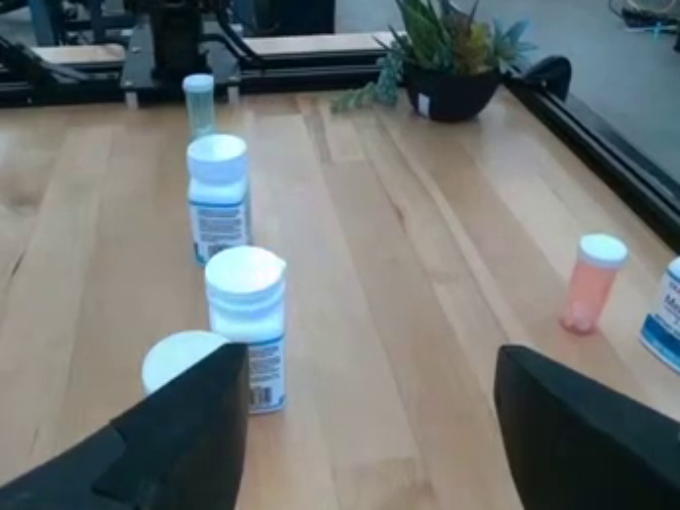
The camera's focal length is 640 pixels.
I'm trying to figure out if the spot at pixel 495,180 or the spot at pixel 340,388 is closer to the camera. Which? spot at pixel 340,388
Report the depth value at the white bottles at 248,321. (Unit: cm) 31.4
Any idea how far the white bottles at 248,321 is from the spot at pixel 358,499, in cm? 10.2
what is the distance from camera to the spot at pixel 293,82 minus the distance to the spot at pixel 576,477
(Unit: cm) 64.0
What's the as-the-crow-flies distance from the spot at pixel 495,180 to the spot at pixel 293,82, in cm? 27.4
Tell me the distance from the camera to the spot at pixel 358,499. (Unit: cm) 30.8
